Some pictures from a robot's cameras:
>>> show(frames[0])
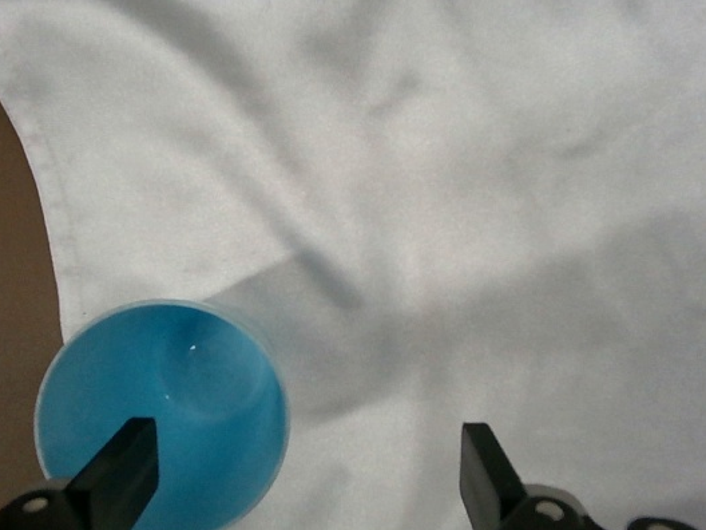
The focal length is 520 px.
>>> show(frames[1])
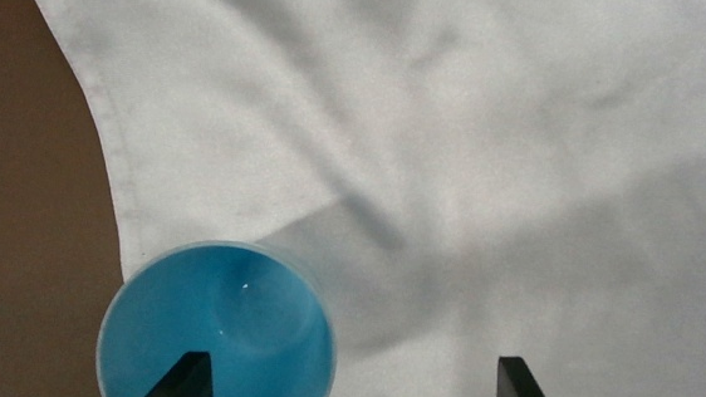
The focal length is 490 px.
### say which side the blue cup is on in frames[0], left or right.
left

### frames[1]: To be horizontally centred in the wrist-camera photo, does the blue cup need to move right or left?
right

